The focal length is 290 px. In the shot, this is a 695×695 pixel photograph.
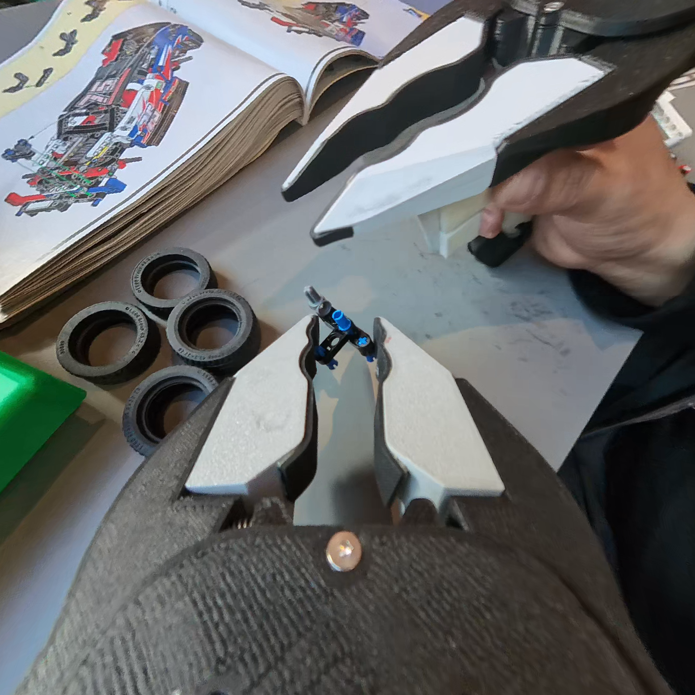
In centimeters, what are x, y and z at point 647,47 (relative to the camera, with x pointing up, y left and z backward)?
(9.2, -9.2, -8.9)

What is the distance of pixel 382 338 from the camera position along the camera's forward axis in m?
0.117

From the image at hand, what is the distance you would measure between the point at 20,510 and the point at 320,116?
32.7 cm

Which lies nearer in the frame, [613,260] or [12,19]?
[613,260]

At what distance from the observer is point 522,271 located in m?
0.213

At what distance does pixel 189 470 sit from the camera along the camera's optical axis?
0.067 meters

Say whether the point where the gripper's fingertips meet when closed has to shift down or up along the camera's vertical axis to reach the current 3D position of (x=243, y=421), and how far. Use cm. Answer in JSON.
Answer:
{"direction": "down", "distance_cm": 3.5}

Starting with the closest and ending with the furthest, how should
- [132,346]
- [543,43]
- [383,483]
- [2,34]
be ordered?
[383,483] < [543,43] < [132,346] < [2,34]

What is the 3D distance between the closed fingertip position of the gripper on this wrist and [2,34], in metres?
0.402

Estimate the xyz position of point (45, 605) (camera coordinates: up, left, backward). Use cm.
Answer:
(-10.4, 12.2, -11.7)

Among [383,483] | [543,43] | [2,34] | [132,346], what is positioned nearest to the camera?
[383,483]

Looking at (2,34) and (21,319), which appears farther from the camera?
(2,34)

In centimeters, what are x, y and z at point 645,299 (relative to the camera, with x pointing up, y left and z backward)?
(3.0, -18.7, -18.3)

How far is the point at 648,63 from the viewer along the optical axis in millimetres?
87

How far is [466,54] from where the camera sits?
111 millimetres

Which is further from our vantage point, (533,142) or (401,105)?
(401,105)

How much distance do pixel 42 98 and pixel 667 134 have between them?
45.8cm

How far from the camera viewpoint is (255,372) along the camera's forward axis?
0.096m

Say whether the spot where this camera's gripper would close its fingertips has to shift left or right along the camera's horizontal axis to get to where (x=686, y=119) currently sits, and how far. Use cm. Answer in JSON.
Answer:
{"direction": "right", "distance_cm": 36.9}

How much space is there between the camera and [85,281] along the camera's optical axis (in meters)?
0.173

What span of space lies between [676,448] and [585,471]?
69mm

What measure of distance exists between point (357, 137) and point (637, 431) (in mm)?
318

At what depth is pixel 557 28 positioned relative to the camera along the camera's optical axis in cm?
10.4

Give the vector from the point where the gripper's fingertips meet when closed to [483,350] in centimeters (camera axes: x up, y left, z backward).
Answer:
(-1.7, -8.6, -3.2)

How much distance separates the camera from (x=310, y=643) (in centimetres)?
4.0

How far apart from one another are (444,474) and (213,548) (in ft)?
0.158

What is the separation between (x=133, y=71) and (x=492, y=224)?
10.65 inches
